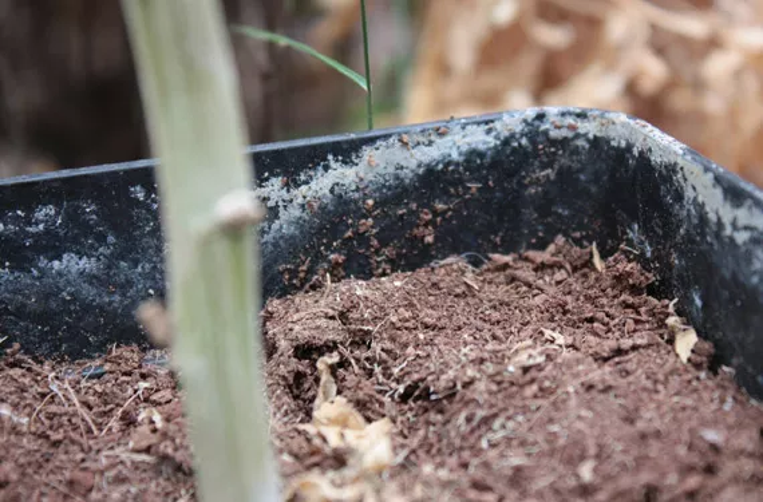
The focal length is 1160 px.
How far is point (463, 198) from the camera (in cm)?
43.6
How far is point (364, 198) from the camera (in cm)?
42.9
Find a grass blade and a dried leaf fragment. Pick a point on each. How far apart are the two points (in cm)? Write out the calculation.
Grass blade: at (304, 50), depth: about 42.1 cm
Dried leaf fragment: at (682, 335), depth: about 37.2 cm
Difference across the image: about 15.9 cm
Depth difference = 42.1 - 37.2 = 4.9 cm
Total distance = sqrt(difference across the image^2 + depth difference^2) = sqrt(15.9^2 + 4.9^2) = 16.6 cm
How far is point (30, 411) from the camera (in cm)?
37.7
